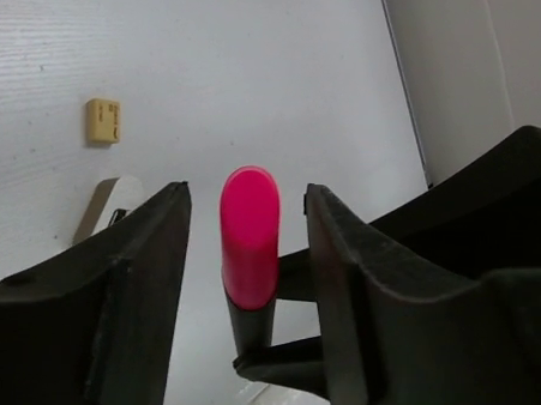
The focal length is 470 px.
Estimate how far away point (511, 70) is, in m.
0.76
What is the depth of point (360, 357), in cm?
7.4
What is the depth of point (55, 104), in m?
0.34
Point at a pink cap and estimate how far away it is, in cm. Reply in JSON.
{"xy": [251, 206], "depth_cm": 12.1}
